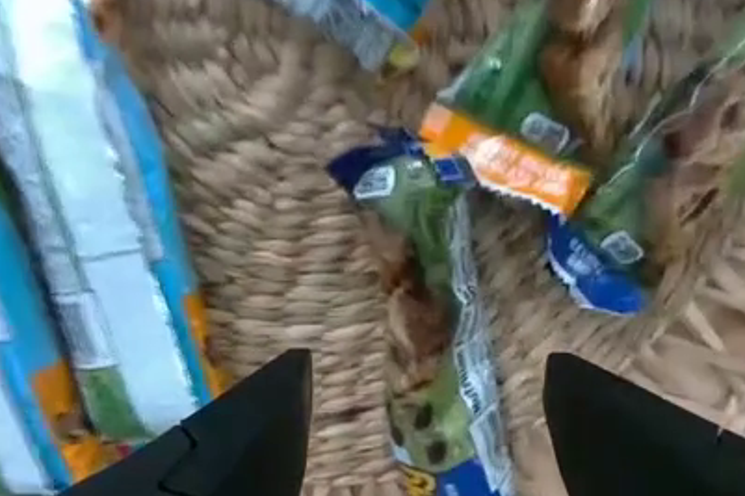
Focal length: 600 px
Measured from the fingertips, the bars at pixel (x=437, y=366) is 4.3 cm away.
